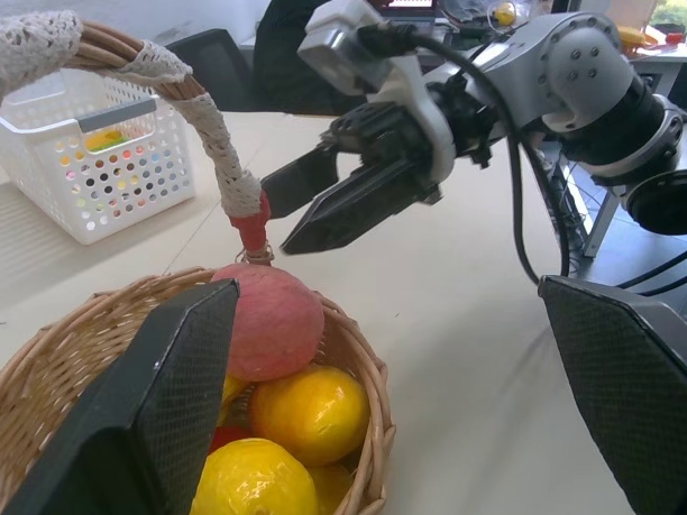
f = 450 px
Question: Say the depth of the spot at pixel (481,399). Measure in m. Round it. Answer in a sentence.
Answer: The spot at pixel (481,399) has a depth from the camera of 0.31 meters.

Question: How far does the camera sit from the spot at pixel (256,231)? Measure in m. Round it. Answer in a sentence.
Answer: The estimated depth of the spot at pixel (256,231) from the camera is 0.24 meters.

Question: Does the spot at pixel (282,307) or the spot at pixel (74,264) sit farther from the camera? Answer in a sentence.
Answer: Between the spot at pixel (282,307) and the spot at pixel (74,264), the greater distance from the camera belongs to the spot at pixel (74,264).

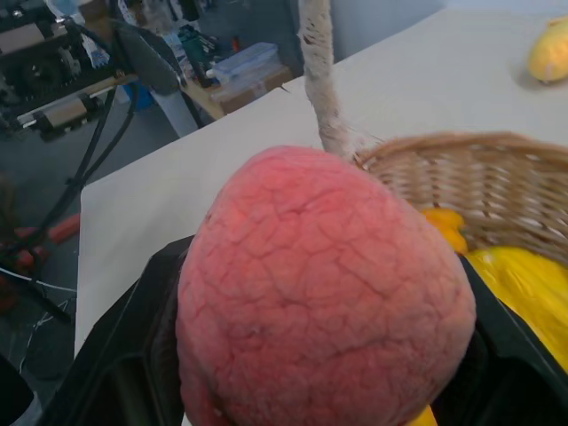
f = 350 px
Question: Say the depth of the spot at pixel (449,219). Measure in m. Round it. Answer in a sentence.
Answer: The spot at pixel (449,219) has a depth from the camera of 0.22 meters.

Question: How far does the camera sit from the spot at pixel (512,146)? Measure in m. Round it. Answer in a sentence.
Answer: The estimated depth of the spot at pixel (512,146) from the camera is 0.22 meters.

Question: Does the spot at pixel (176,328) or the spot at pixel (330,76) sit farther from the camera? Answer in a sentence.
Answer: Between the spot at pixel (176,328) and the spot at pixel (330,76), the greater distance from the camera belongs to the spot at pixel (330,76).

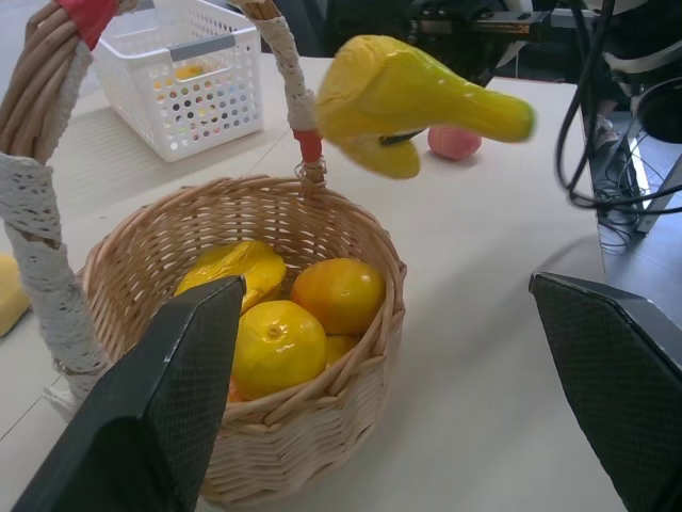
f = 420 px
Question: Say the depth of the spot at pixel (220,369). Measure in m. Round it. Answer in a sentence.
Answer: The spot at pixel (220,369) has a depth from the camera of 0.08 meters.

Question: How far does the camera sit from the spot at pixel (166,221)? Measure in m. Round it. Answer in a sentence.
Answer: The estimated depth of the spot at pixel (166,221) from the camera is 0.30 meters.

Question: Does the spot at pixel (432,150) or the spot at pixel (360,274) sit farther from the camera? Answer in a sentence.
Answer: Between the spot at pixel (432,150) and the spot at pixel (360,274), the greater distance from the camera belongs to the spot at pixel (432,150).

